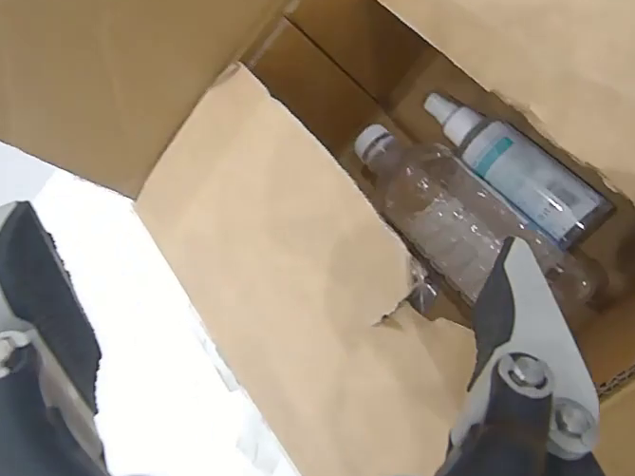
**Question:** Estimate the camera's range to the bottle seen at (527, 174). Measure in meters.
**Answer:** roughly 0.299 m

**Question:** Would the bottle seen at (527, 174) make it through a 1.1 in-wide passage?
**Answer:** no

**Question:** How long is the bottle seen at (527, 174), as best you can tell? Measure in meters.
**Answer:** roughly 0.148 m

